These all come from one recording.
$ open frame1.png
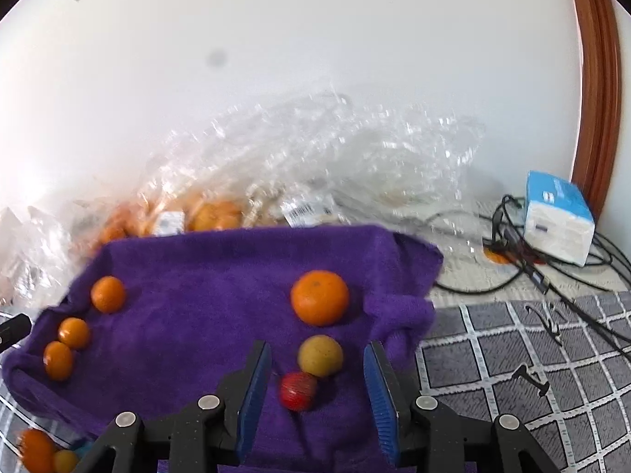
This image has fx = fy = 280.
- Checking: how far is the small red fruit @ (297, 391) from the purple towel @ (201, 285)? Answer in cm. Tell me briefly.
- Around 16cm, point to point.
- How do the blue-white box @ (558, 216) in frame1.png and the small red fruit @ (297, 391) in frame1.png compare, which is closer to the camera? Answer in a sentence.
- The closer one is the small red fruit.
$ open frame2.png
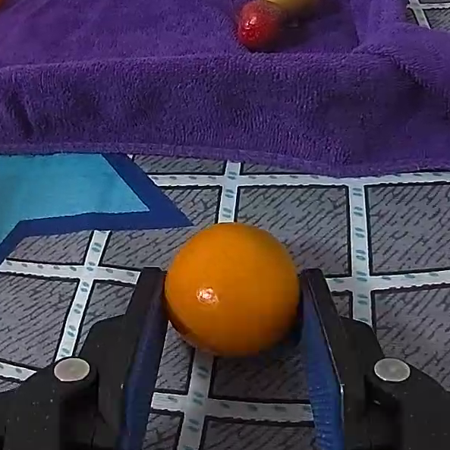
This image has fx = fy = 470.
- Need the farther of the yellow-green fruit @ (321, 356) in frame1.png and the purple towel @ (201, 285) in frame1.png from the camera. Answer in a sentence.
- It's the purple towel.
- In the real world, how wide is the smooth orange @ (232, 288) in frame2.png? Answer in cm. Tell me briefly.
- Close to 3cm.
